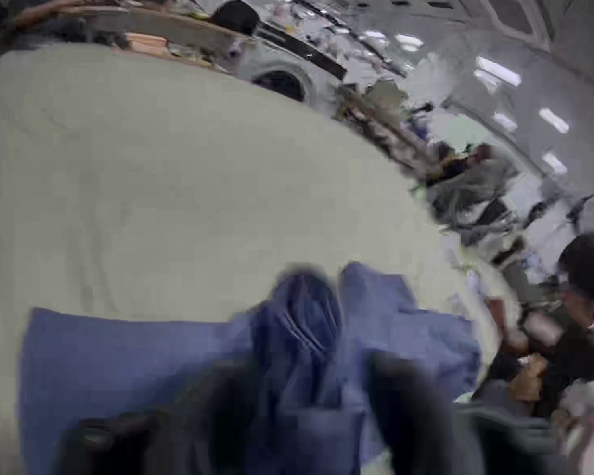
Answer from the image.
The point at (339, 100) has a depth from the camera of 123.1 cm.
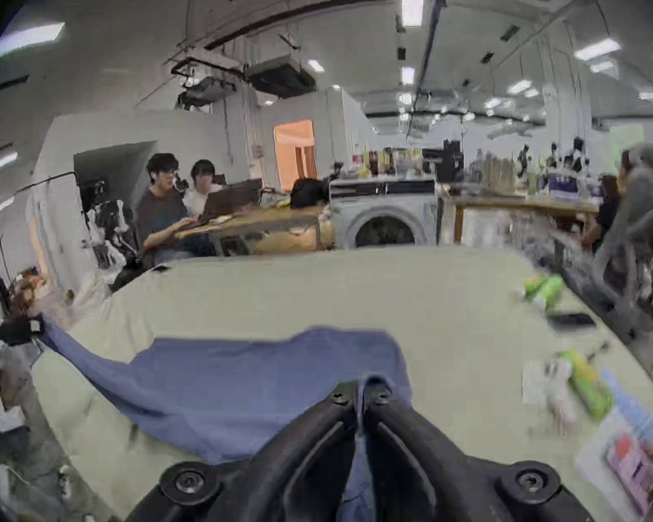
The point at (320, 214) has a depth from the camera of 120.2 cm.
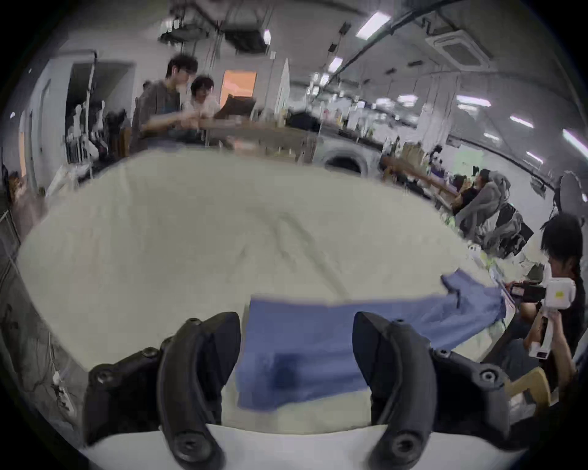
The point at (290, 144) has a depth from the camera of 120.3 cm.
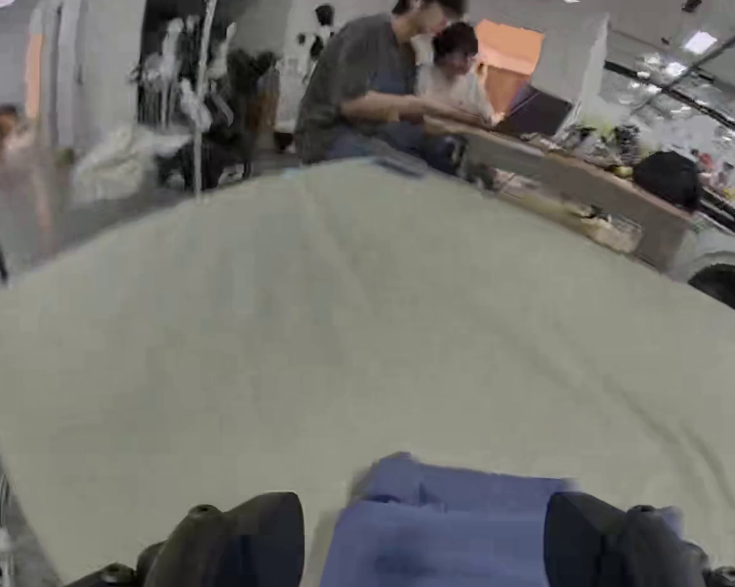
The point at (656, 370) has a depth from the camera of 35.7 cm.
